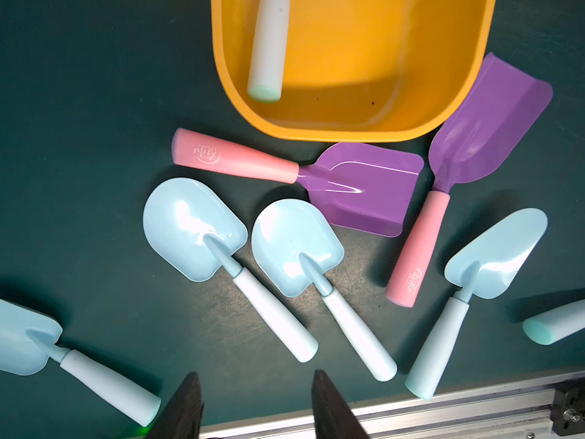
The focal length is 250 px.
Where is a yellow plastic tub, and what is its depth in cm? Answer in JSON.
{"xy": [386, 47], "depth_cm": 20.8}
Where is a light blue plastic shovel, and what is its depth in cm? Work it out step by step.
Location: (484, 267)
Opposite edges: (408, 375), (523, 209)
Apparent size = sqrt((523 - 408)^2 + (375 - 209)^2) = 202 px
True size ≈ 19.0 cm
Depth = focal length * true size / apparent size = 250 * 19.0 / 202 = 23.5 cm
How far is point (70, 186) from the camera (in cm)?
22.3
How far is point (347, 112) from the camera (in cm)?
21.7
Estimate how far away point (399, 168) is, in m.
0.215
